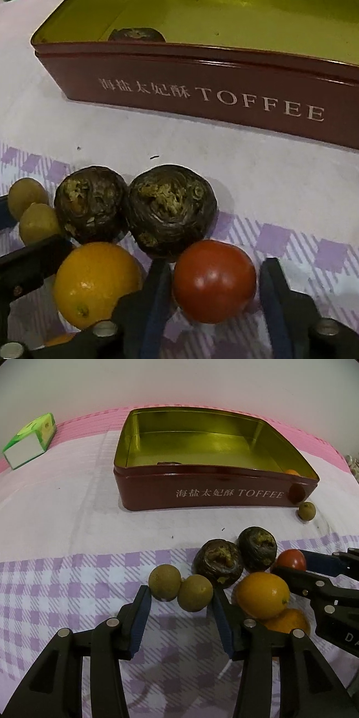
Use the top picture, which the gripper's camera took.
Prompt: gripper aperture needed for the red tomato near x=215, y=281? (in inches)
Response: 1.2

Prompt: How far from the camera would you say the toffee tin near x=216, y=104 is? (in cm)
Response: 15.4

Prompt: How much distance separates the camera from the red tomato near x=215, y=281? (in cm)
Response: 10.6

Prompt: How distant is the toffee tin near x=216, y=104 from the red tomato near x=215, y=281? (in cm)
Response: 8.7

